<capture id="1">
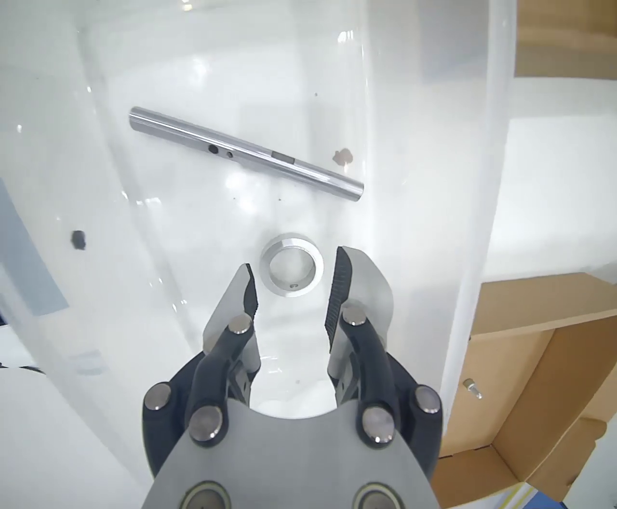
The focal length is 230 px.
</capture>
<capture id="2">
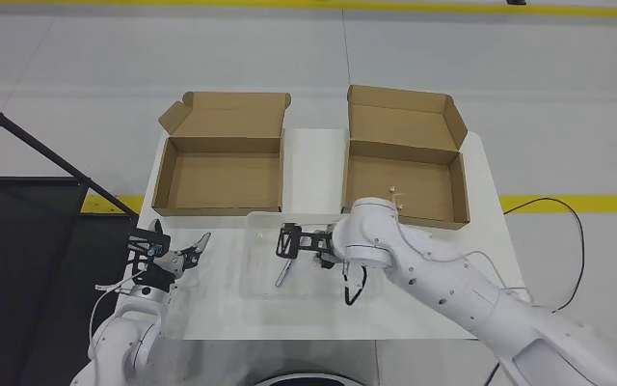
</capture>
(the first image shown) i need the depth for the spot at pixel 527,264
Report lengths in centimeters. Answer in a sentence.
The camera sees the spot at pixel 527,264 at a depth of 23.3 centimeters.
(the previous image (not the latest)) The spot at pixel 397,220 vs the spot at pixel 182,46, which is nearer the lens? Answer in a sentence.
Comparing how far the spot at pixel 397,220 and the spot at pixel 182,46 are from the camera, the nearer is the spot at pixel 182,46.
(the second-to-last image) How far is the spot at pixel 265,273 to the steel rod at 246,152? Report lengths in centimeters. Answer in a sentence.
The vector from the spot at pixel 265,273 to the steel rod at 246,152 has a length of 9.3 centimeters.
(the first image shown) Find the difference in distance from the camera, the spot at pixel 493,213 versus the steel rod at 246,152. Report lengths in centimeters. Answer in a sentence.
The extra depth of the spot at pixel 493,213 over the steel rod at 246,152 is 5.6 centimeters.
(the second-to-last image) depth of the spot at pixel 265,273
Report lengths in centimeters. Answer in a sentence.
Along the camera's viewing axis, the spot at pixel 265,273 is 19.2 centimeters out.
